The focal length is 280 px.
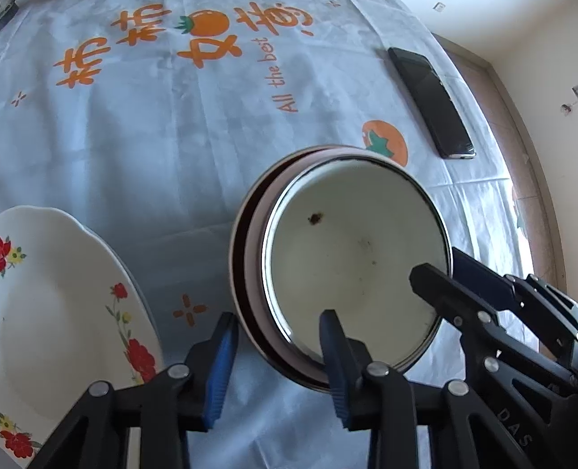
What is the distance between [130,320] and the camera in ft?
0.369

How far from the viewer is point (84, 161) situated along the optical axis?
0.155 m

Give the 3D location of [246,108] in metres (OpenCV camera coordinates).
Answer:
(-0.033, -0.101, 0.199)

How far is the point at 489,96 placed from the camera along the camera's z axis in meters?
1.981

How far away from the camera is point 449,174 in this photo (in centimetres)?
25.2

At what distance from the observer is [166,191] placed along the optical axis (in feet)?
0.555

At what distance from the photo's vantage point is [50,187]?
14.3cm

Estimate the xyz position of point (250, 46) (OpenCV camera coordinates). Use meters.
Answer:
(-0.035, -0.182, 0.216)

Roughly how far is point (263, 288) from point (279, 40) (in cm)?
25.3

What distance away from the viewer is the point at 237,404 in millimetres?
151

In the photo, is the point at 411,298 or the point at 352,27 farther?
the point at 352,27

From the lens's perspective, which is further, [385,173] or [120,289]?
[385,173]

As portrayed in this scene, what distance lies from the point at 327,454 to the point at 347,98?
30.8cm

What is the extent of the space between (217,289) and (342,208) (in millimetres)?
92

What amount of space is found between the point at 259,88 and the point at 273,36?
0.085 meters

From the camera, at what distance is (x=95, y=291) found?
11.7 centimetres

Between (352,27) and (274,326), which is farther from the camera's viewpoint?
(352,27)
